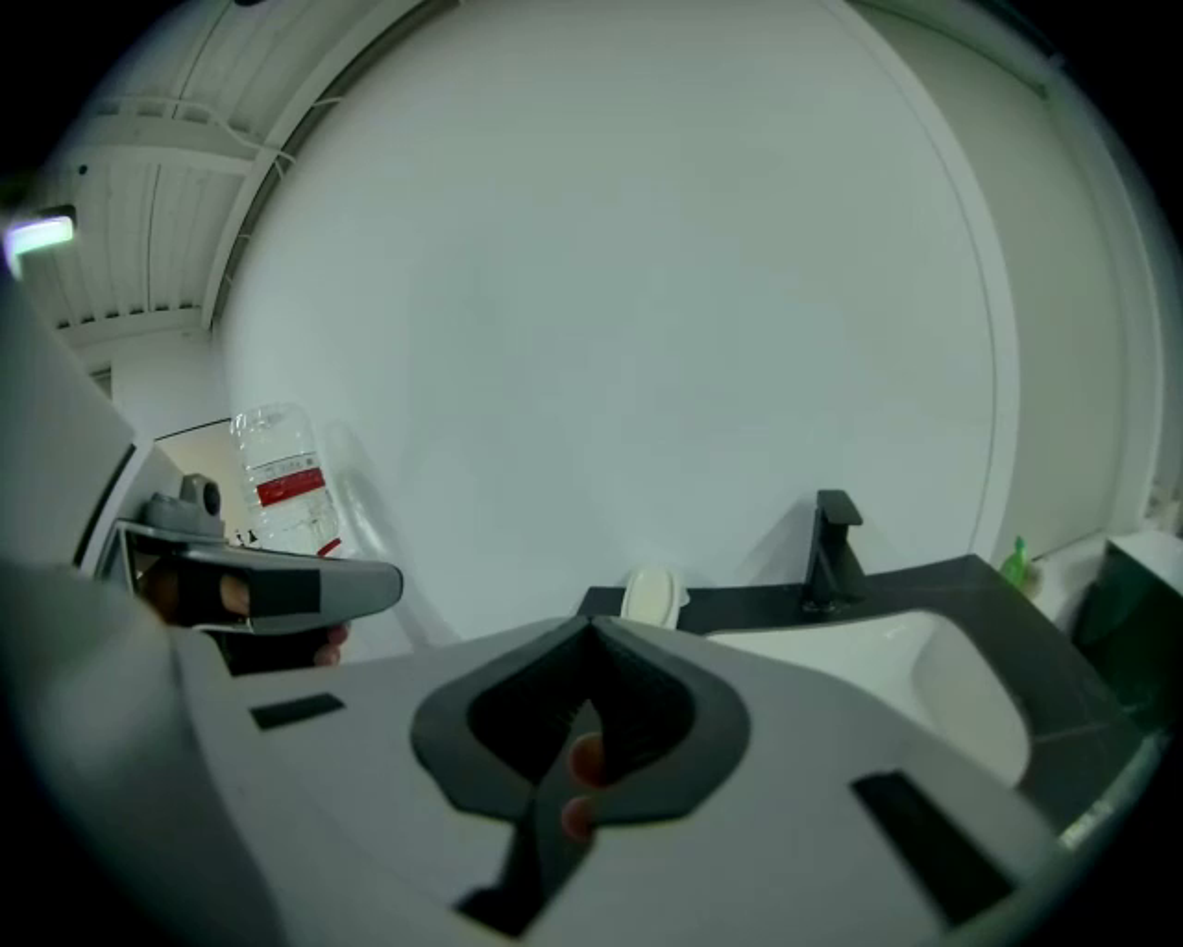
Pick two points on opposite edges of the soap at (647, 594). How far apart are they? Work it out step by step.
Actual size ≈ 8.9 cm
Endpoints: (626, 590), (686, 602)
Size in the image = √((686 − 626)² + (602 − 590)²) = 61 px
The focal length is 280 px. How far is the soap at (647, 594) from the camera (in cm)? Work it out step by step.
Distance from the camera = focal length × actual size ÷ size in the image = 280 × 8.9 ÷ 61 = 40.9 cm
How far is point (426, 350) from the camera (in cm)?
46.5
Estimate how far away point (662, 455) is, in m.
0.400
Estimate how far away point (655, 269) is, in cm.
32.5
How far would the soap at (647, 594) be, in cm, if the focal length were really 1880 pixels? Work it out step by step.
Distance from the camera = focal length × actual size ÷ size in the image = 1880 × 8.9 ÷ 61 = 274.3 cm
